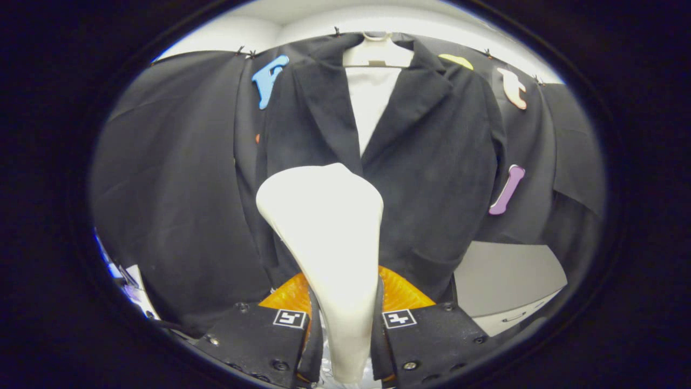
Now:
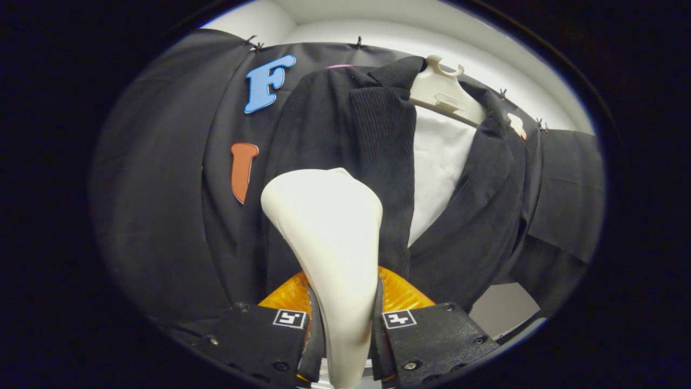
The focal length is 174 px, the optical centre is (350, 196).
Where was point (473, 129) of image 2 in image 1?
[398, 70]
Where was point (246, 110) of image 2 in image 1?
[260, 106]
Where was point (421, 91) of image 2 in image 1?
[354, 58]
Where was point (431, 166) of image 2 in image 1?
[364, 103]
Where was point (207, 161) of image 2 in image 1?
[237, 153]
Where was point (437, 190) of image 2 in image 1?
[373, 118]
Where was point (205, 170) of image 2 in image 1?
[237, 161]
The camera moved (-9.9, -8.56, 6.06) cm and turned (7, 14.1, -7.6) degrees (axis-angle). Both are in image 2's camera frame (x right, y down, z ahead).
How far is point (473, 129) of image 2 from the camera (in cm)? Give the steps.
Match in image 1: (398, 70)
Lens distortion: too large to triangulate
Depth by eye ≈ 15.6 cm
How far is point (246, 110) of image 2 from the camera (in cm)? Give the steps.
Match in image 1: (260, 106)
Lens distortion: too large to triangulate
Depth by eye ≈ 57.9 cm
